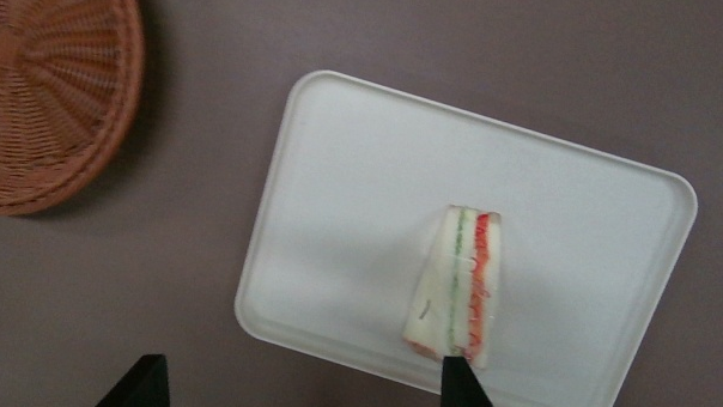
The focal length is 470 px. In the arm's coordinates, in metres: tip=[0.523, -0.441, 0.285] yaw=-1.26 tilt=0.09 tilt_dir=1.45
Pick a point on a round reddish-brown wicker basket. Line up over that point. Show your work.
Round reddish-brown wicker basket: pixel (50, 35)
Where the gripper would land: (351, 228)
Offset right in the image: about -0.271 m
Offset up in the image: about 0.183 m
Image right, in the arm's axes = (cos(yaw), sin(yaw)) = (cos(-1.26), sin(-1.26)) = (0.306, -0.952)
Image up, in the arm's axes = (-sin(yaw), cos(yaw)) = (0.952, 0.306)
Move = offset right * image right + offset up * image up = -0.271 * (0.306, -0.952) + 0.183 * (0.952, 0.306) = (0.091, 0.314) m
New position = tip + move = (0.523, -0.441) + (0.091, 0.314) = (0.614, -0.127) m
Distance to move = sqrt(0.091^2 + 0.314^2) = 0.327 m
Already lined up (within 0.02 m)? 0.327 >= 0.02, so no
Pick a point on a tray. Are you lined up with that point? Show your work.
Tray: pixel (372, 158)
Where the gripper would land: (351, 228)
Offset right in the image: about 0.020 m
Offset up in the image: about 0.066 m
Image right, in the arm's axes = (cos(yaw), sin(yaw)) = (cos(-1.26), sin(-1.26)) = (0.306, -0.952)
Image up, in the arm's axes = (-sin(yaw), cos(yaw)) = (0.952, 0.306)
Move = offset right * image right + offset up * image up = 0.020 * (0.306, -0.952) + 0.066 * (0.952, 0.306) = (0.069, 0.001) m
New position = tip + move = (0.523, -0.441) + (0.069, 0.001) = (0.592, -0.440) m
Distance to move = sqrt(0.069^2 + 0.001^2) = 0.069 m
Lined up (within 0.02 m)? 0.069 >= 0.02, so no
